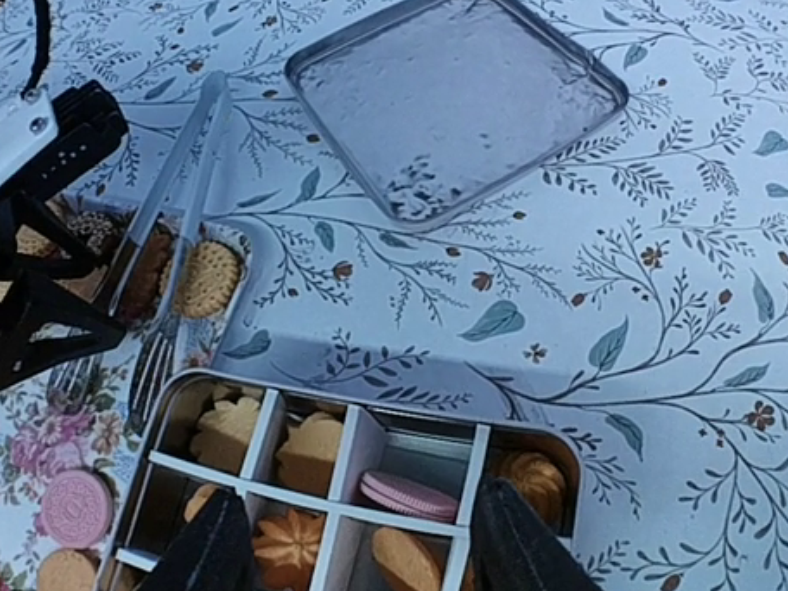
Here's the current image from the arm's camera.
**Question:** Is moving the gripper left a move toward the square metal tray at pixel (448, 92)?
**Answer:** No

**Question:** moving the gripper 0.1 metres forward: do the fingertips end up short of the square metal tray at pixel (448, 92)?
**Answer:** Yes

